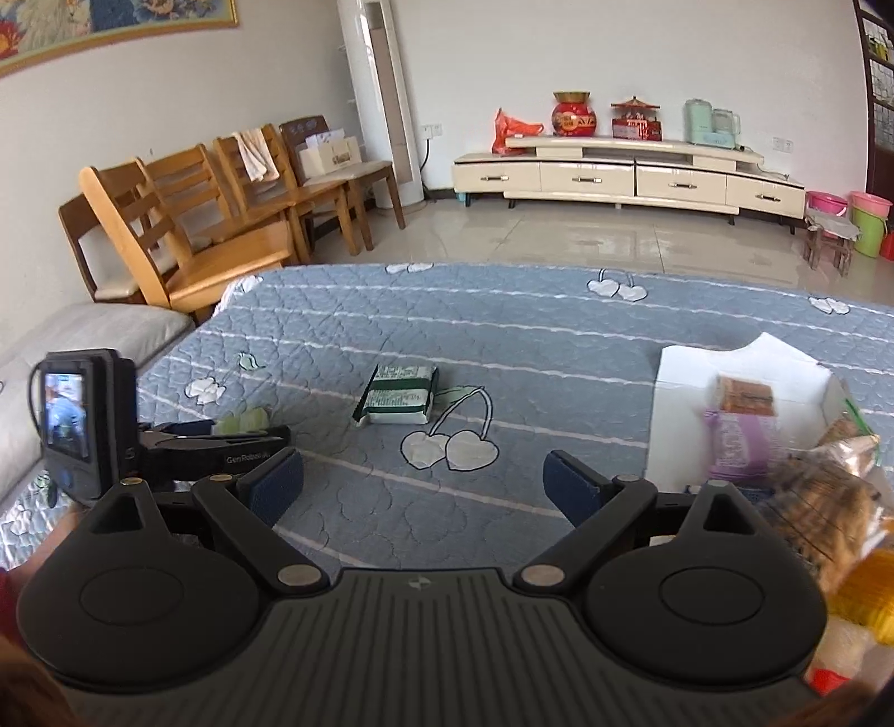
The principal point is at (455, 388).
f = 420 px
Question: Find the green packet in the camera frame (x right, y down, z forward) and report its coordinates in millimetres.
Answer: [-23, 24, 286]

